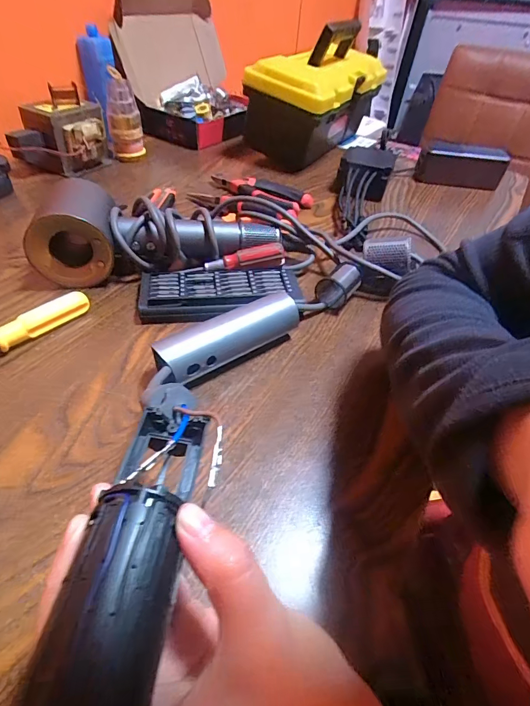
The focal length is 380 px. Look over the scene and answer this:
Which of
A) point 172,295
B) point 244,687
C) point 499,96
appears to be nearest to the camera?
point 244,687

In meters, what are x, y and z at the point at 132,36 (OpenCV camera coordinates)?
(-0.248, -0.592, 0.716)

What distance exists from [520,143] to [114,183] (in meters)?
1.045

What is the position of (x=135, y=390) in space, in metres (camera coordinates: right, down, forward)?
(-0.102, 0.029, 0.300)

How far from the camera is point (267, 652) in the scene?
4.76 inches

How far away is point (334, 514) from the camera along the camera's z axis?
244 millimetres

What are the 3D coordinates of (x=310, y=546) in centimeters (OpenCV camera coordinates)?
(2.7, 11.4, 22.7)

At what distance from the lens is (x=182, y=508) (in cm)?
13.2

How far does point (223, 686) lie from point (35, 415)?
0.745 ft

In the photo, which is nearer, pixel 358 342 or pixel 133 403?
pixel 133 403

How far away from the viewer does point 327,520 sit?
239 millimetres

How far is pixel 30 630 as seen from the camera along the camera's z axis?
0.615ft

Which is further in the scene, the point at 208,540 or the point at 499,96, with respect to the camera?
the point at 499,96

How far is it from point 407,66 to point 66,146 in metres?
1.231

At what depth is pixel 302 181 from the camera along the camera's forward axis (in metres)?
0.610

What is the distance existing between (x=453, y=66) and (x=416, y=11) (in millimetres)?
286

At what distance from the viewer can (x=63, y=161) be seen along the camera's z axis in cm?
56.2

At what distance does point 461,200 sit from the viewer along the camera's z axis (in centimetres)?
58.8

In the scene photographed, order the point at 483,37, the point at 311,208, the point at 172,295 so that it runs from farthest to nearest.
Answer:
the point at 483,37 > the point at 311,208 > the point at 172,295

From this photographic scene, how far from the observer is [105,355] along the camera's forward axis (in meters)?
0.323

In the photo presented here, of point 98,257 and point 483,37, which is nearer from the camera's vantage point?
point 98,257

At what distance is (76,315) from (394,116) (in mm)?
1443

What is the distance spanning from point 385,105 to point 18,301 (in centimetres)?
140.2
